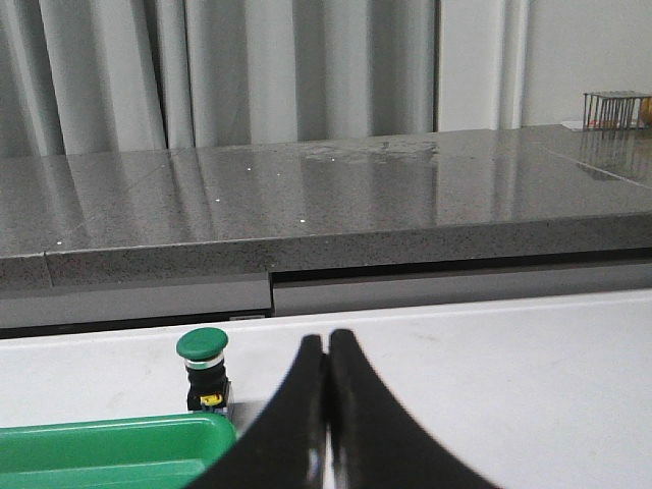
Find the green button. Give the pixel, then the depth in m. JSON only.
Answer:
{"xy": [203, 369], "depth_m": 0.376}

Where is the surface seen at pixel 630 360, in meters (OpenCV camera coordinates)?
(0.279, 0.116, 0.460)

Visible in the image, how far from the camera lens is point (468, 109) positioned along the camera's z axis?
3.669 feet

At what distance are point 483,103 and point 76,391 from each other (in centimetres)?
97.3

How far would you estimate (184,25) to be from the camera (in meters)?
1.026

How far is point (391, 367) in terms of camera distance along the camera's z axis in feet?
1.529

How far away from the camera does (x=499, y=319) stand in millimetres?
536

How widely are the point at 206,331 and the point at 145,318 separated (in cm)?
20.6

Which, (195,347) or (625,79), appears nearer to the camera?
(195,347)

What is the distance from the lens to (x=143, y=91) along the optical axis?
1053 millimetres

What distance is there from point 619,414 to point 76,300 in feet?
1.751

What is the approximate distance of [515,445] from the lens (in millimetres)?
370

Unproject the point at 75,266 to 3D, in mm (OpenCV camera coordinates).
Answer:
(-257, 35, 527)

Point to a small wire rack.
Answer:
[615, 111]

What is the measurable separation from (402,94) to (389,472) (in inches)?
44.48

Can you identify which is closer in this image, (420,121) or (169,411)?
(169,411)

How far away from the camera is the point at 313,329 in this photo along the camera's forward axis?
0.536 meters

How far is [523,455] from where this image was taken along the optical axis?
0.361m
